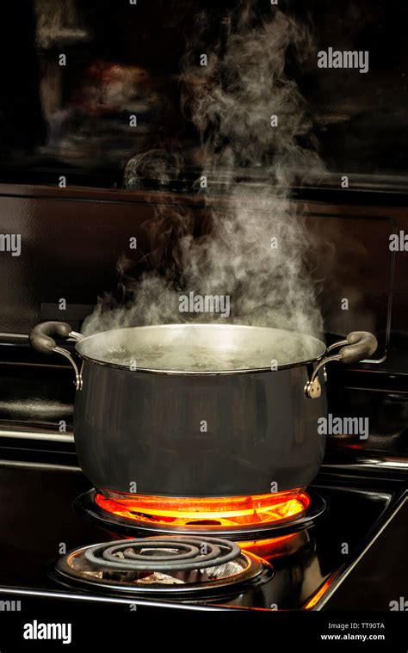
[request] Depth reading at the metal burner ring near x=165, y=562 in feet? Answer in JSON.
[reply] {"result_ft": 4.9}
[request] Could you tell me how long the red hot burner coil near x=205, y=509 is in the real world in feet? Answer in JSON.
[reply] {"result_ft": 0.7}
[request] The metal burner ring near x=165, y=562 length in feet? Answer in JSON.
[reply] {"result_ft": 0.5}
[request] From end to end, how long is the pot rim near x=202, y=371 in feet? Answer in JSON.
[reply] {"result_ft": 0.8}
